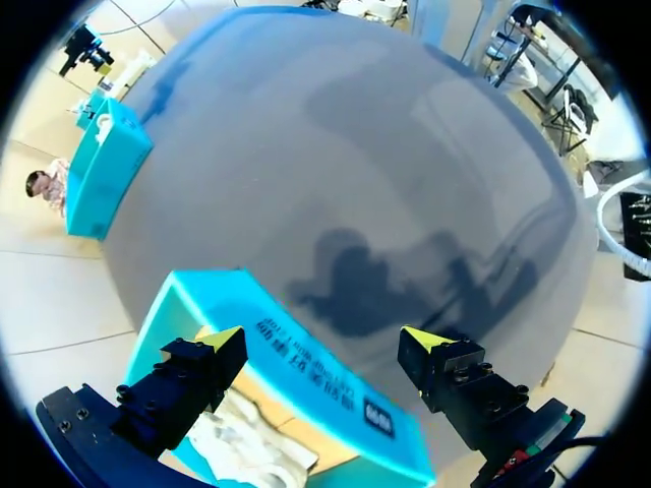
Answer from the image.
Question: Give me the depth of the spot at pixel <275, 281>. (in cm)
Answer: The camera is 28.6 centimeters from the spot at pixel <275, 281>.

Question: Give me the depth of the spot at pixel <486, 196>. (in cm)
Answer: The camera is 25.6 centimeters from the spot at pixel <486, 196>.

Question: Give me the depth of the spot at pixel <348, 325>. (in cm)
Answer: The camera is 26.9 centimeters from the spot at pixel <348, 325>.

